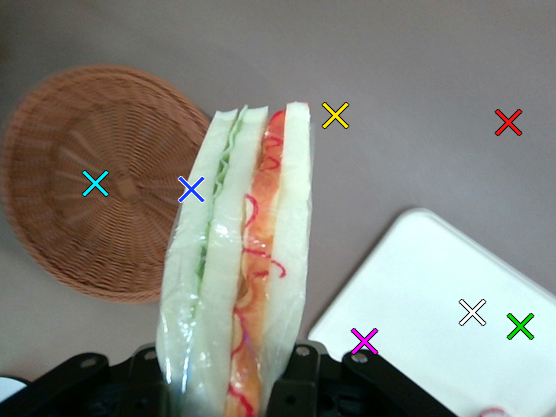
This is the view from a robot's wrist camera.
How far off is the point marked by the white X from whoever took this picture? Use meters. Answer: About 0.471 meters
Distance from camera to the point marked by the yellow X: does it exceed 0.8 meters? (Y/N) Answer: N
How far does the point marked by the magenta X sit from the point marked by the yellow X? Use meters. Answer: About 0.322 meters
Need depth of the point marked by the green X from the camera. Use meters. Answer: About 0.472 meters
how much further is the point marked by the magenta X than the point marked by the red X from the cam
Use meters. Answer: About 0.073 meters
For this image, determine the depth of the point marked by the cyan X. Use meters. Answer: About 0.452 meters
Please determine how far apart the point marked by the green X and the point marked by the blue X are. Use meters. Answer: About 0.530 meters
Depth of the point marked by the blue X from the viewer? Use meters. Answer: About 0.139 meters
